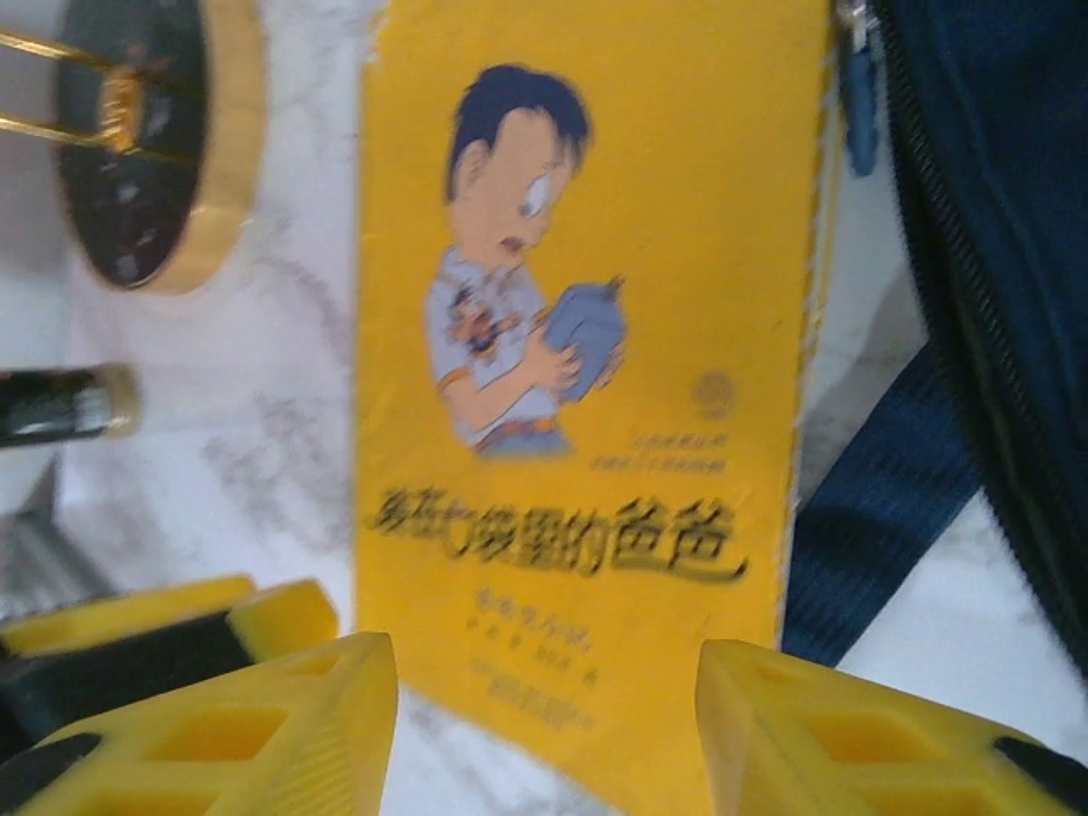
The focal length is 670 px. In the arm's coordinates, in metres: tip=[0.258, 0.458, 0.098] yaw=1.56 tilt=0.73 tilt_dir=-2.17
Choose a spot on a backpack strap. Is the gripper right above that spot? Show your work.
Backpack strap: at (867, 527)
Going straight down, the gripper lands at: (717, 574)
Offset right in the picture: about 0.026 m
Offset up in the picture: about 0.010 m
Picture right, in the arm's axes = (cos(yaw), sin(yaw)) = (cos(1.56), sin(1.56)) = (0.011, 1.000)
Picture up, in the arm's axes = (-sin(yaw), cos(yaw)) = (-1.000, 0.011)
Move = offset right * picture right + offset up * picture up = 0.026 * (0.011, 1.000) + 0.010 * (-1.000, 0.011) = (-0.010, 0.026) m
New position = tip + move = (0.258, 0.458) + (-0.010, 0.026) = (0.248, 0.484) m
Length of the move = sqrt((-0.010)^2 + 0.026^2) = 0.028 m
Lined up (within 0.02 m)? 0.028 >= 0.02, so no
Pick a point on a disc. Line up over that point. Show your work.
Disc: at (162, 136)
Going straight down, the gripper lands at: (717, 574)
Offset right in the picture: about -0.230 m
Offset up in the picture: about 0.139 m
Picture right, in the arm's axes = (cos(yaw), sin(yaw)) = (cos(1.56), sin(1.56)) = (0.011, 1.000)
Picture up, in the arm's axes = (-sin(yaw), cos(yaw)) = (-1.000, 0.011)
Move = offset right * picture right + offset up * picture up = -0.230 * (0.011, 1.000) + 0.139 * (-1.000, 0.011) = (-0.142, -0.228) m
New position = tip + move = (0.258, 0.458) + (-0.142, -0.228) = (0.116, 0.230) m
Length of the move = sqrt((-0.142)^2 + (-0.228)^2) = 0.269 m
Lined up to begin with (within 0.02 m)? 0.269 >= 0.02, so no
